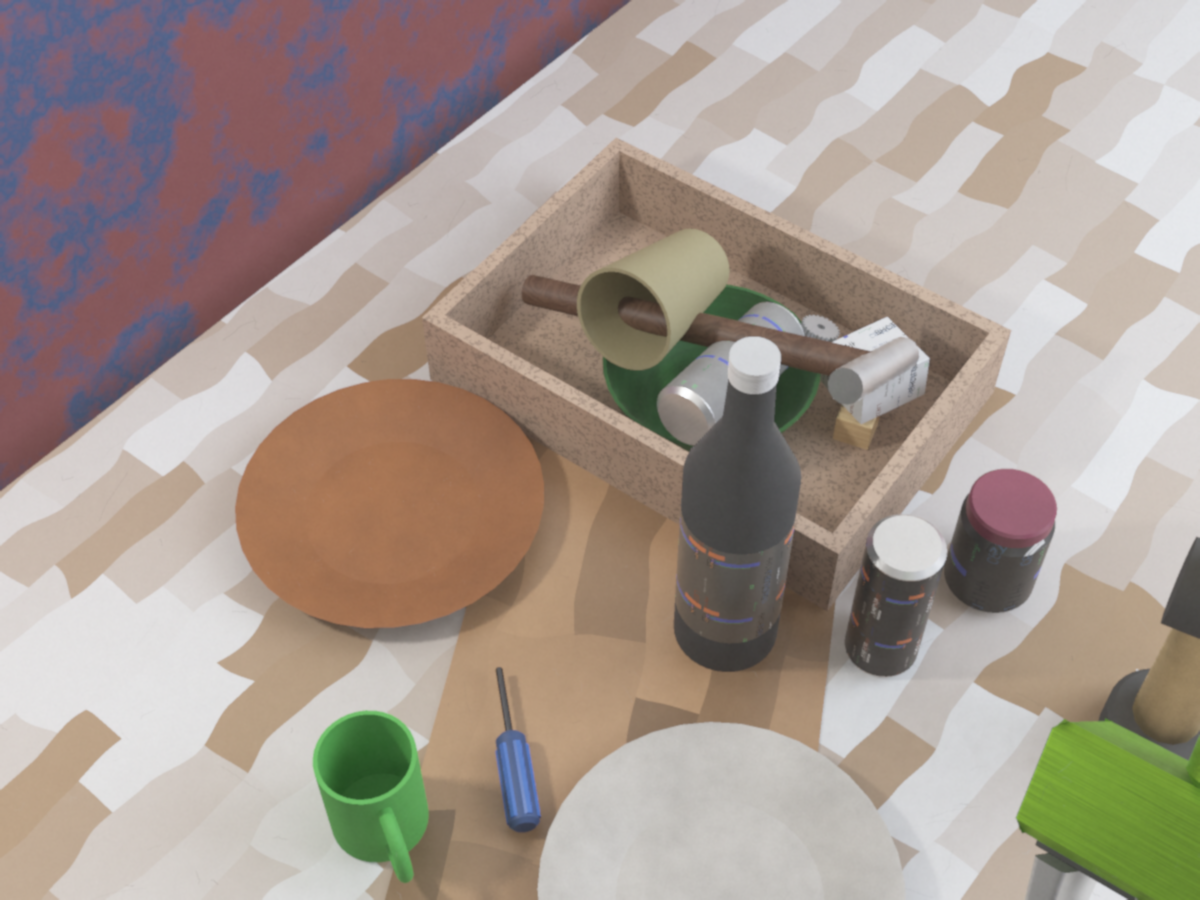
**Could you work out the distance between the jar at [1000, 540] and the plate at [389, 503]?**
Roughly 0.46 m.

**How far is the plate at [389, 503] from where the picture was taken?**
Roughly 1.26 m.

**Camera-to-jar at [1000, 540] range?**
Roughly 1.13 m.

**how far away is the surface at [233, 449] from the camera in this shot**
Roughly 1.30 m.

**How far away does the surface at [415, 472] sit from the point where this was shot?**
Roughly 1.28 m.

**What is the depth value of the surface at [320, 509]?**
Roughly 1.26 m.

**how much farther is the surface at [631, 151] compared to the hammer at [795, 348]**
Roughly 0.19 m.

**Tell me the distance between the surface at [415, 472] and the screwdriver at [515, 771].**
Roughly 0.28 m.

